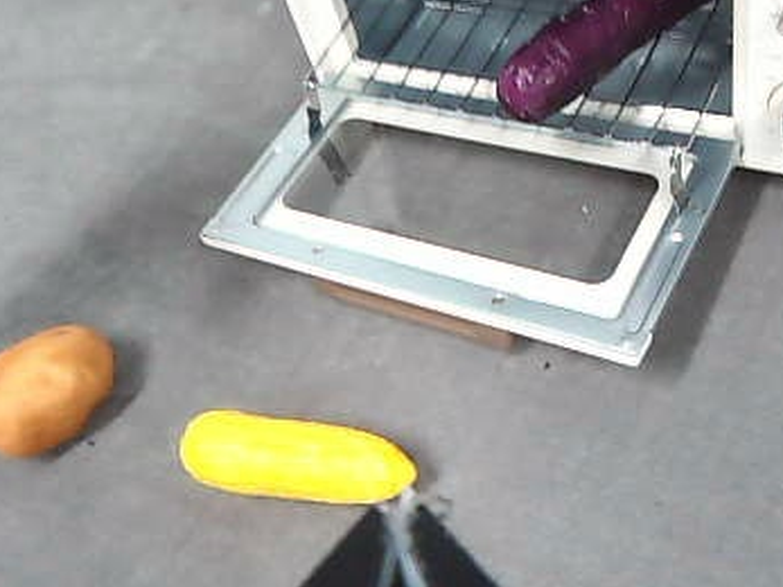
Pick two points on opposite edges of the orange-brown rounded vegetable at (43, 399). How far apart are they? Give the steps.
True size ≈ 6.2 cm
Endpoints: (16, 345), (64, 440)
Apparent size = √((64 - 16)² + (440 - 345)²) = 106 px
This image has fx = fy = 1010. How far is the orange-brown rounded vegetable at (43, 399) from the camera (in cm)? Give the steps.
Depth = focal length · true size / apparent size = 1010 · 6.2 / 106 = 59.1 cm
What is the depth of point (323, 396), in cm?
59.5
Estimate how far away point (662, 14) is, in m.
0.56
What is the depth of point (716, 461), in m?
0.51
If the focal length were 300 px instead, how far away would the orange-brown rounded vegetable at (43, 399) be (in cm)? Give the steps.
Depth = focal length · true size / apparent size = 300 · 6.2 / 106 = 17.5 cm
